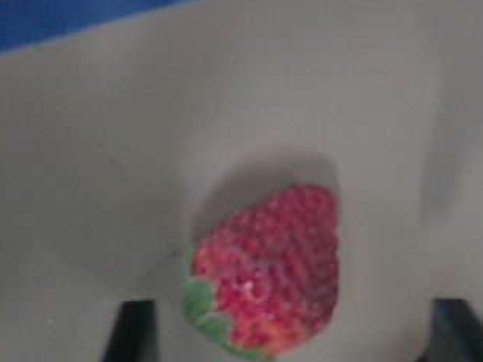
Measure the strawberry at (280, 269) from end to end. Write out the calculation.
True span ≈ 3.4 cm
Opposite edges: (195, 323), (336, 236)
Span in the image = sqrt((336 - 195)^2 + (323 - 236)^2) = 166 px
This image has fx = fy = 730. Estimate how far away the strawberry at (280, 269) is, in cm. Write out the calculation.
Depth = focal length * true span / span in the image = 730 * 3.4 / 166 = 15.0 cm
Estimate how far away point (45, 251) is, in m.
0.158
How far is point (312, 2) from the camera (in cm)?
14.0
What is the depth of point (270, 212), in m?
0.152
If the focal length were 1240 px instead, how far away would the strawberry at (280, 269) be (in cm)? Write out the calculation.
Depth = focal length * true span / span in the image = 1240 * 3.4 / 166 = 25.4 cm
